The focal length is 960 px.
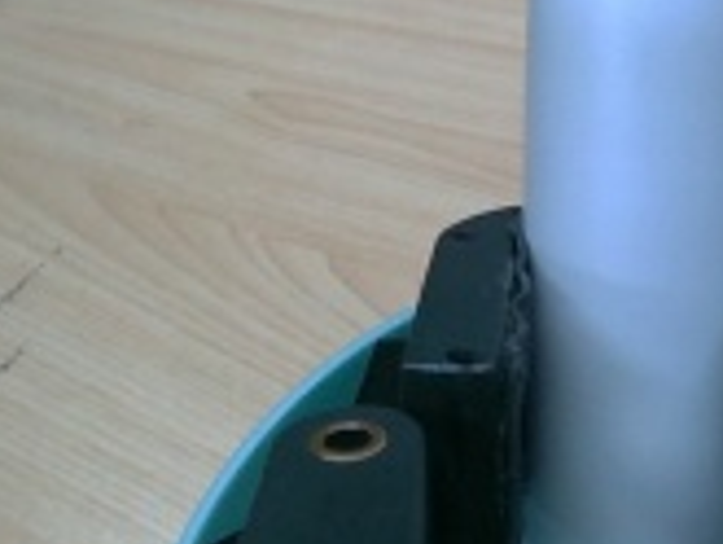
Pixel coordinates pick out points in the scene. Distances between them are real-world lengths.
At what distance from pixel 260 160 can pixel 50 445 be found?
104 millimetres

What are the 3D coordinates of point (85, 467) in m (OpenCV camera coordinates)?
(-0.063, 0.046, 0.245)

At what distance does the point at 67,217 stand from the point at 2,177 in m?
0.038

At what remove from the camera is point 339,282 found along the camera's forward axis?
26.3cm

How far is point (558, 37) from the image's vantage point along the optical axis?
0.088 meters

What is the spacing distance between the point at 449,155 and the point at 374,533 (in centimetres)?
23.1

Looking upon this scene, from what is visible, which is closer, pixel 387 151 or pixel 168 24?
pixel 387 151

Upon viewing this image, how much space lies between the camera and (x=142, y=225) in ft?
0.988

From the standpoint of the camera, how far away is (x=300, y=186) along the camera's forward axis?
0.967 ft

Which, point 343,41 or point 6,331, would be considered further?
point 343,41

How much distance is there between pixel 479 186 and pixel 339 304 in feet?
0.177

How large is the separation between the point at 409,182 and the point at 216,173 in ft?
0.210

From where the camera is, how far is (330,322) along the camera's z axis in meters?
0.254

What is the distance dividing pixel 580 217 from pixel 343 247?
0.608 ft

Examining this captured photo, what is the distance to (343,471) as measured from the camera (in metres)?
0.069

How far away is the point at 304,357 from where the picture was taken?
249 millimetres

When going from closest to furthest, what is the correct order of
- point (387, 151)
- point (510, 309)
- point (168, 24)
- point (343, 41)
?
1. point (510, 309)
2. point (387, 151)
3. point (343, 41)
4. point (168, 24)

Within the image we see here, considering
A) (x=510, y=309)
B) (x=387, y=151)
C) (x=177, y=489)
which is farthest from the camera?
(x=387, y=151)

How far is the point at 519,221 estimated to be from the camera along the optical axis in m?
0.102

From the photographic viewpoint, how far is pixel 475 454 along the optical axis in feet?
0.247

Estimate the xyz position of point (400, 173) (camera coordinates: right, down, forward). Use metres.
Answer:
(0.013, -0.030, 0.287)

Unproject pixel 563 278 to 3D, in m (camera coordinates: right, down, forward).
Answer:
(0.019, 0.001, 0.089)

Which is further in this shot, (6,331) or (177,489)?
(6,331)
